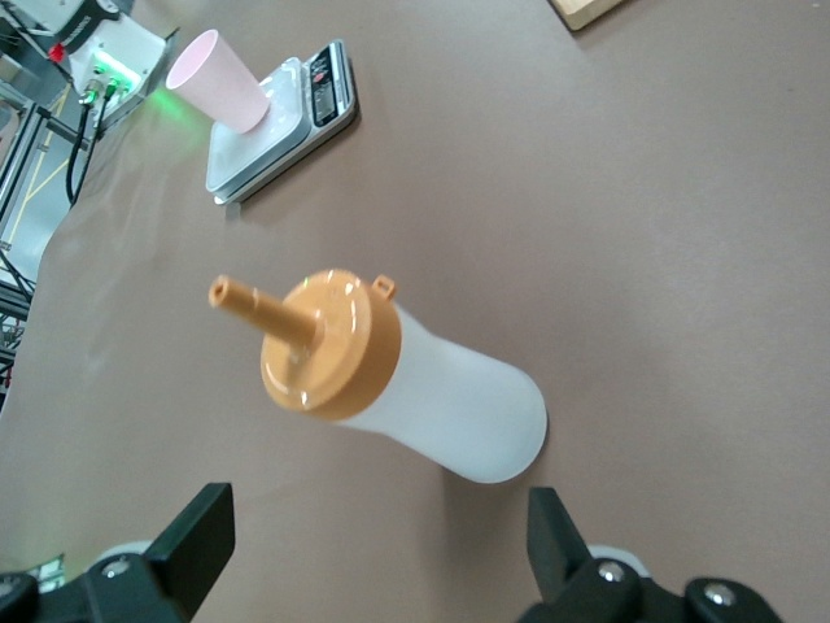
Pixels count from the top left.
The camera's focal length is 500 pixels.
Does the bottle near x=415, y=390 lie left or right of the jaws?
Hmm, right.
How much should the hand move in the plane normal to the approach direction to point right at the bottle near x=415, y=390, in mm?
It's 10 mm to the right and 28 mm up in the gripper's frame.
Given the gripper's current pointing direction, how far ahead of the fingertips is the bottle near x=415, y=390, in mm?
29 mm along the approach axis.
